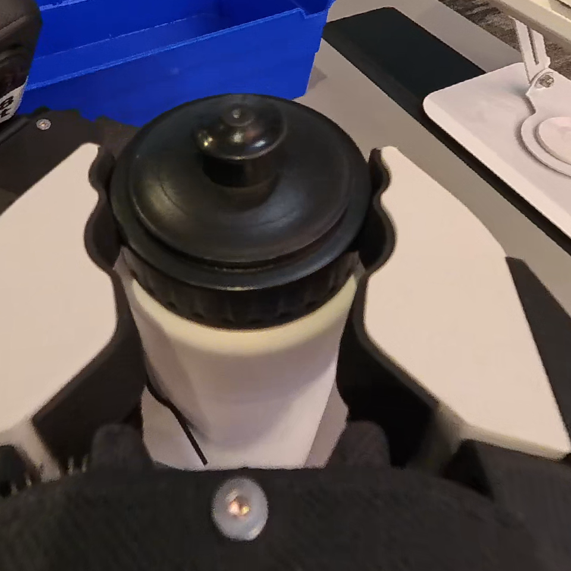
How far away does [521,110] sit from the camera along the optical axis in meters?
0.446

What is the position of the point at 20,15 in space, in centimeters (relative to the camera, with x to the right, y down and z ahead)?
(-7.9, -8.0, 12.2)

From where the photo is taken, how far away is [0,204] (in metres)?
0.179

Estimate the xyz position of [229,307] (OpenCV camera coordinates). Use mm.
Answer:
(-13, 4, 113)

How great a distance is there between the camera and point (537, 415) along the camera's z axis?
0.235ft

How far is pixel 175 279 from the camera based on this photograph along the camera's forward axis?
107 mm

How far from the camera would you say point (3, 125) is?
18.8 cm

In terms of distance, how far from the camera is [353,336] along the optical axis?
80 mm

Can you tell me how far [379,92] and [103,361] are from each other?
17.65 inches

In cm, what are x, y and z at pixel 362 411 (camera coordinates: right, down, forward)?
(1.2, 1.8, 8.3)

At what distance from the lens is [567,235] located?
379 millimetres

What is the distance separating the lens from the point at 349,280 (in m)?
0.129

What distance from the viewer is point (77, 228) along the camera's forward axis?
93mm
